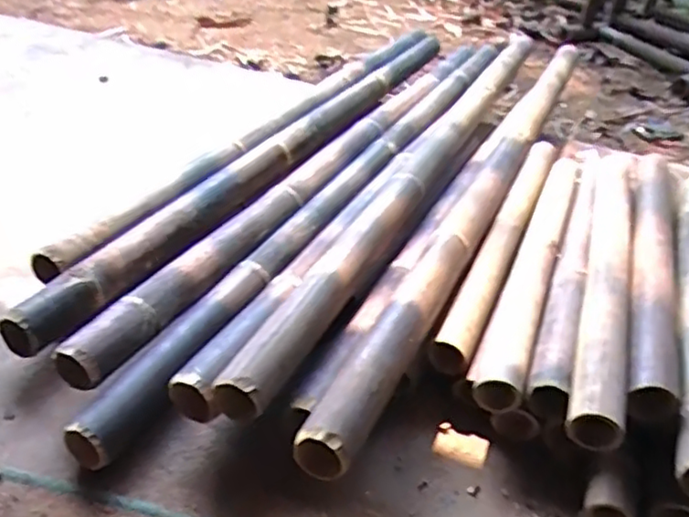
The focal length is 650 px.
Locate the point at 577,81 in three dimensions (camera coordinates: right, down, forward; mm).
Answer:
(844, -639, 2350)

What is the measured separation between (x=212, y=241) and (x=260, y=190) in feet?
0.632

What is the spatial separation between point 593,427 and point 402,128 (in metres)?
0.862

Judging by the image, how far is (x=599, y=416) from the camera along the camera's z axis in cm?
66.3

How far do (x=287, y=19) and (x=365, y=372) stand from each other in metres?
2.091

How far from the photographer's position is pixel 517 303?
35.41 inches

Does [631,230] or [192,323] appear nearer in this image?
[192,323]

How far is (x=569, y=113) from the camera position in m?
2.194

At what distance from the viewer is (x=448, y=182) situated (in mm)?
1206

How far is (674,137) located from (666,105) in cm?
25.4

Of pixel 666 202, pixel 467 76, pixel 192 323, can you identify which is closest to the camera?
pixel 192 323

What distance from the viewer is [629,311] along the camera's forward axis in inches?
31.64

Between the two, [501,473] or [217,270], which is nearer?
[501,473]

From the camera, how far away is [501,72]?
5.258ft

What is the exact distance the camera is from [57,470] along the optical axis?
70.6cm

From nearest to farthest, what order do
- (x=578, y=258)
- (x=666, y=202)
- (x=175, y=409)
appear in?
1. (x=175, y=409)
2. (x=578, y=258)
3. (x=666, y=202)

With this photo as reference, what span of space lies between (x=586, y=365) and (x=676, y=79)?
2.040 meters

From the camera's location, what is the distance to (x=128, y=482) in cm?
70.1

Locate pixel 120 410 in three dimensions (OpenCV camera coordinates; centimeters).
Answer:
(-25.4, 17.2, 73.7)

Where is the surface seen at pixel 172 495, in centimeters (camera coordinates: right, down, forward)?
(-18.7, 25.7, 70.4)

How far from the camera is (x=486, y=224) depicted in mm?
1023

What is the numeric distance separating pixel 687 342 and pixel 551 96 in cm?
91.1
